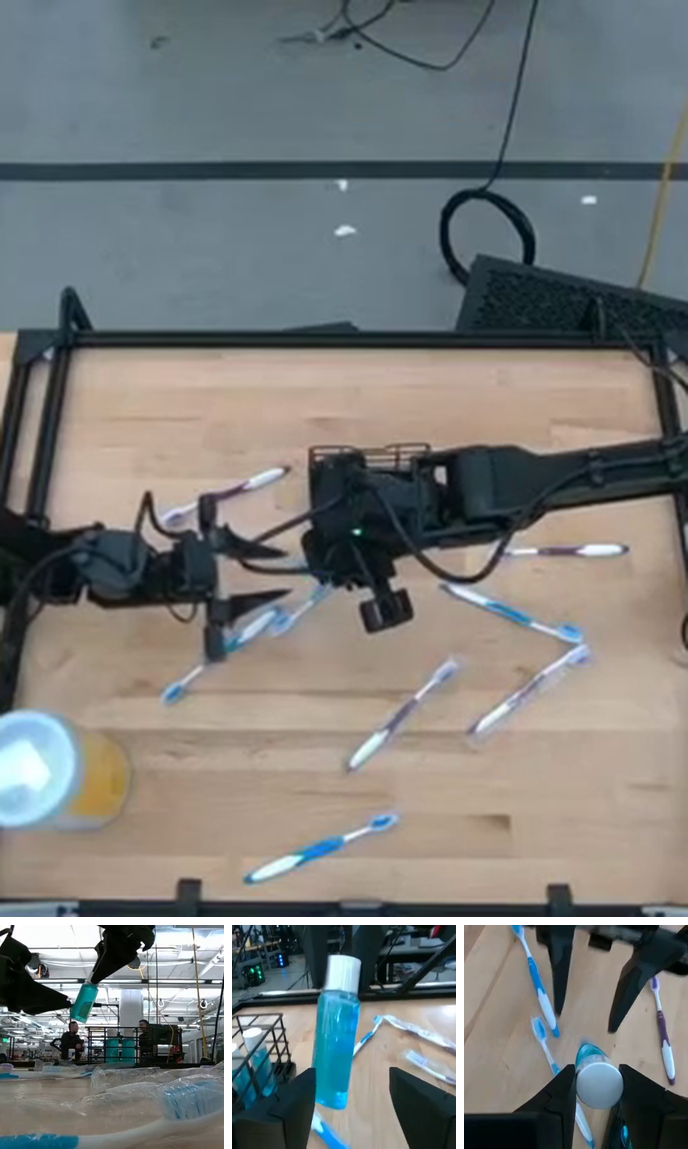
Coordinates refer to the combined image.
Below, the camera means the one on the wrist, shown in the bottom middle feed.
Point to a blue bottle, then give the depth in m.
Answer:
(337, 1043), 0.120 m

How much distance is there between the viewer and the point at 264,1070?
0.222 metres

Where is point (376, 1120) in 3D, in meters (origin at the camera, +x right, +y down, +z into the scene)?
(0.038, 0.098, 0.236)

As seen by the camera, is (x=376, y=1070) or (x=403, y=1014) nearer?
(x=376, y=1070)

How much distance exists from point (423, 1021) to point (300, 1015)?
0.312 meters

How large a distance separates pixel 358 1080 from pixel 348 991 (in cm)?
20.5

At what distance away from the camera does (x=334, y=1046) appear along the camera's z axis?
0.120 metres

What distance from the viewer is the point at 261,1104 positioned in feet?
0.211

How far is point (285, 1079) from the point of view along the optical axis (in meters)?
0.291

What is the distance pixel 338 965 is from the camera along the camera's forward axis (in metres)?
0.115

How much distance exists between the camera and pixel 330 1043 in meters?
0.120

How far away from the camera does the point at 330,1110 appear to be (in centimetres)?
25.3

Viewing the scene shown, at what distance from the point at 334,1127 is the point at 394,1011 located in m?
0.369

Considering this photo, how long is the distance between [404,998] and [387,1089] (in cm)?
38.8

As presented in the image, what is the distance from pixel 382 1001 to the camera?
1.993 feet

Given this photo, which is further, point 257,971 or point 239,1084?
point 257,971

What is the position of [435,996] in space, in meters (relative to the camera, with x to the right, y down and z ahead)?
(0.261, -0.115, 0.594)

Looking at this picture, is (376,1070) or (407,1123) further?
(376,1070)
